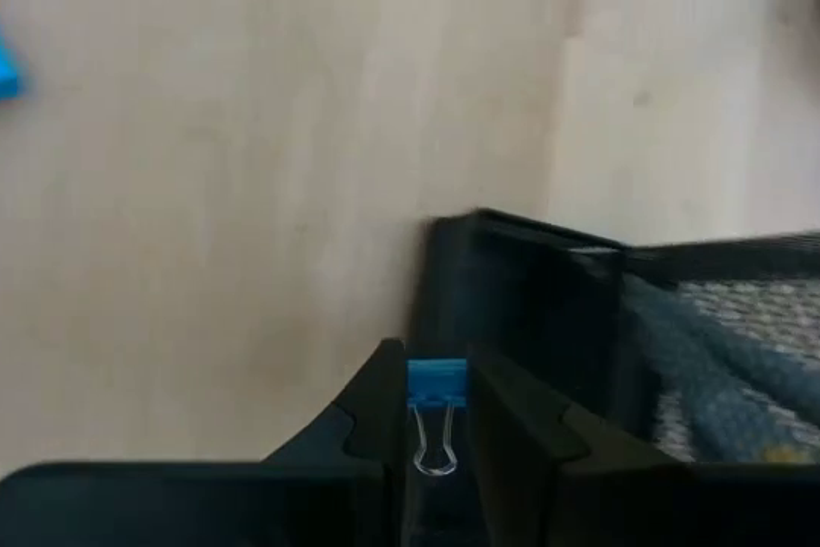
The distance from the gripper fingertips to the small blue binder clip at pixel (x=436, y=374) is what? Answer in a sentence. Right now, the small blue binder clip at pixel (x=436, y=374) is 0.011m from the gripper tips.
